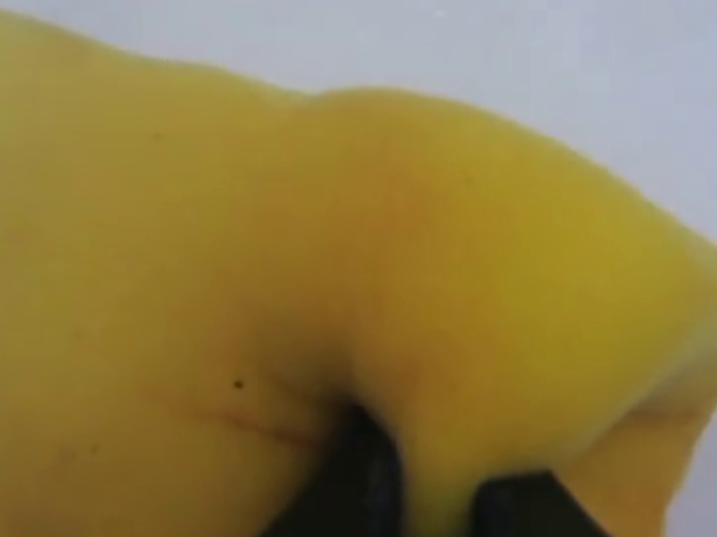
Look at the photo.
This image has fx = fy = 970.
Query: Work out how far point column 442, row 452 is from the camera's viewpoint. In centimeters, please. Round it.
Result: around 10 centimeters
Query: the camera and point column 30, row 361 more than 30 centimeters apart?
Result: no
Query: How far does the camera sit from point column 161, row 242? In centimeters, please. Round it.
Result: around 15 centimeters
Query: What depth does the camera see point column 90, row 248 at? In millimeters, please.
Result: around 149 millimeters
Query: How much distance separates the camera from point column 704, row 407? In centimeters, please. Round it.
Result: around 15 centimeters
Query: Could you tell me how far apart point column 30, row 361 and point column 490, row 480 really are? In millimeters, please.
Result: around 81 millimeters
